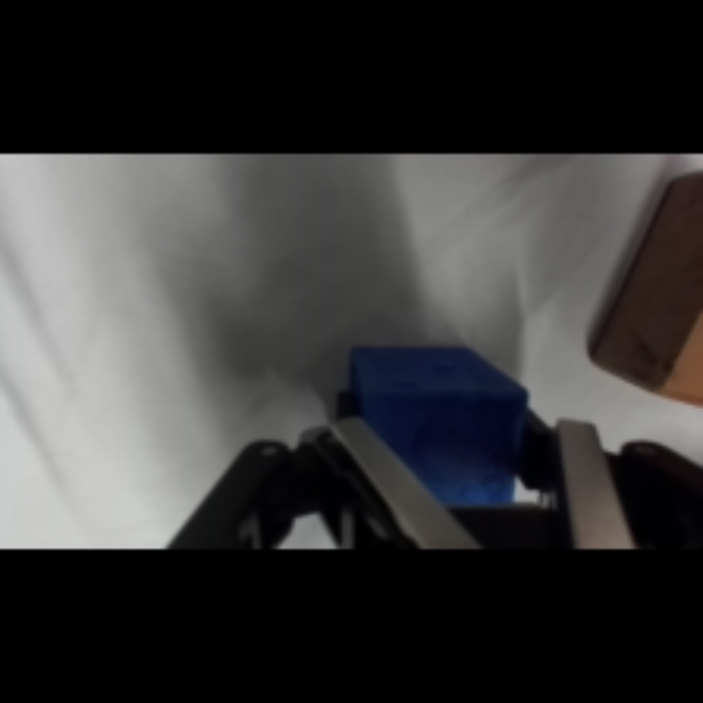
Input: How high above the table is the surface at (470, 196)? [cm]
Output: 0.0
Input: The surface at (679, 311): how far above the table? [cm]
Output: 2.9
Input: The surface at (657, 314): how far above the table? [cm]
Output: 2.1
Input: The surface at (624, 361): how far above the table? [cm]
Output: 1.7
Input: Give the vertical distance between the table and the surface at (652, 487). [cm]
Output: 8.3
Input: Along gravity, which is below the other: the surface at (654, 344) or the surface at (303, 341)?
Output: surface at (303, 341)
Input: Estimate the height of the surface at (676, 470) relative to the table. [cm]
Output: 8.4
